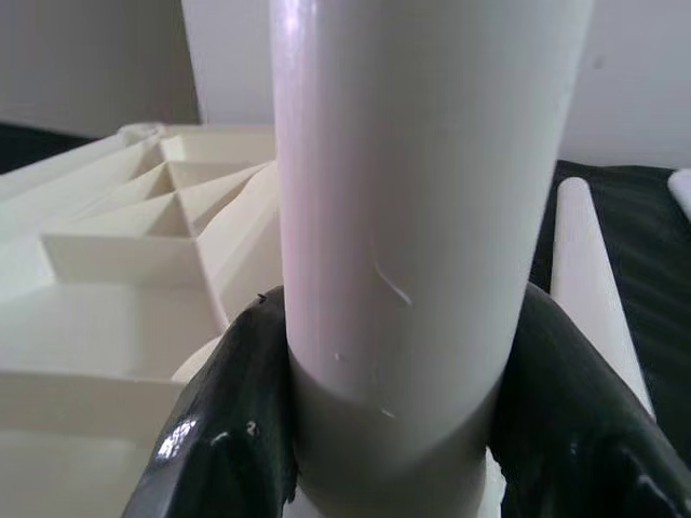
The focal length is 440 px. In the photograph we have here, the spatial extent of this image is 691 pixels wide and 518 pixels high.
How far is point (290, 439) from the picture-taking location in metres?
0.068

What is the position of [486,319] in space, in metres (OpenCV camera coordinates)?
(0.019, 0.009, 0.057)

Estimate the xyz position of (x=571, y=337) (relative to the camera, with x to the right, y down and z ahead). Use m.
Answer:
(0.033, 0.012, 0.063)

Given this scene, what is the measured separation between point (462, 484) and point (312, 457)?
0.024 metres

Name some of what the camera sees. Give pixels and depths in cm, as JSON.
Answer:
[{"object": "leg", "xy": [420, 217], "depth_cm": 5.2}]

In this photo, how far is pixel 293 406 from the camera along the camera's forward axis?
0.225 feet

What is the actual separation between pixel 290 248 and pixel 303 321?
10 mm

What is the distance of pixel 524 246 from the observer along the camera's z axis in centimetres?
5.7

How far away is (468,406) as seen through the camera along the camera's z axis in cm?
6.2

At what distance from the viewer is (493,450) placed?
6.8 cm

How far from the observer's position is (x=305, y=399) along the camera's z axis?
6.6 centimetres

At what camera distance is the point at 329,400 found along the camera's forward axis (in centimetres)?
6.3

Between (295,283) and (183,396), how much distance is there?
2.3 cm

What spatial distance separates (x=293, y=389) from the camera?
0.068 meters
